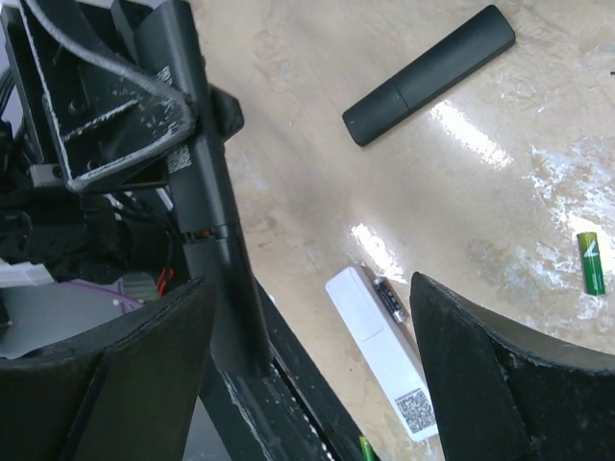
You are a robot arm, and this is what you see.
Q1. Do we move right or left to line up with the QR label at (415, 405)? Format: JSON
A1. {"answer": "right"}

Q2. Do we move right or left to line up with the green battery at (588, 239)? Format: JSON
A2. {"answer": "right"}

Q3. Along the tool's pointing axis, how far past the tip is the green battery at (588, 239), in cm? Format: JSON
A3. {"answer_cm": 8.1}

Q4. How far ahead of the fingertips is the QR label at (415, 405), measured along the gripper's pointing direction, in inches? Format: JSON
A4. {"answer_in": 0.2}

